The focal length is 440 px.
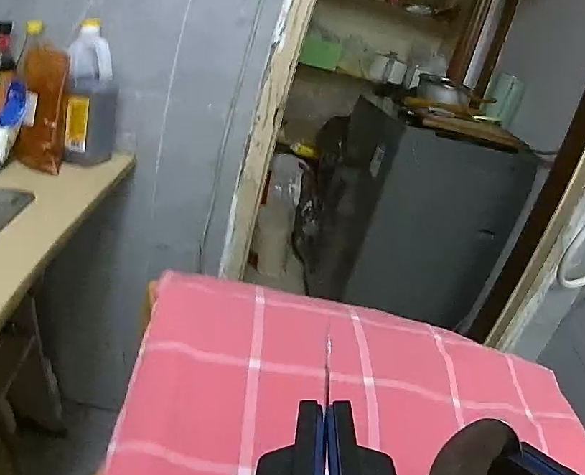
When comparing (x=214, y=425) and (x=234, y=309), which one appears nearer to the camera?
(x=214, y=425)

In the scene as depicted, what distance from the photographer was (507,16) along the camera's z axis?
5.111 feet

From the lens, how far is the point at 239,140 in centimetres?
79.0

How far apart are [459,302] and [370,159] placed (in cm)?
56.1

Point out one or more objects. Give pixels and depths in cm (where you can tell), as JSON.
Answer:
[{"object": "knife", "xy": [327, 361]}, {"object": "doorway", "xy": [438, 88], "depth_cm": 139.4}]

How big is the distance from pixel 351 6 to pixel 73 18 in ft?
4.906

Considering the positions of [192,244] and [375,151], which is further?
[375,151]

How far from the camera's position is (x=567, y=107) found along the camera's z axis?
1.137 m

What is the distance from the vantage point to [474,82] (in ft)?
5.882

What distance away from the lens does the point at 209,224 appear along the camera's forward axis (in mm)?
861

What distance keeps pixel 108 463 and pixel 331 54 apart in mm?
1783

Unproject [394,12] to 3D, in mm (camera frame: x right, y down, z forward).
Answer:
(450, -1069, 1837)

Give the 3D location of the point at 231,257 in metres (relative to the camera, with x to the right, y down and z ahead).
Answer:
(-0.126, 0.040, 0.908)

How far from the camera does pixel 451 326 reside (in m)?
1.435

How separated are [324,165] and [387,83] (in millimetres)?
476

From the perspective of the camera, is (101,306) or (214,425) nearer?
(214,425)

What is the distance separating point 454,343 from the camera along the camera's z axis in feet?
1.613

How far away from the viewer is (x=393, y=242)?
1281 mm
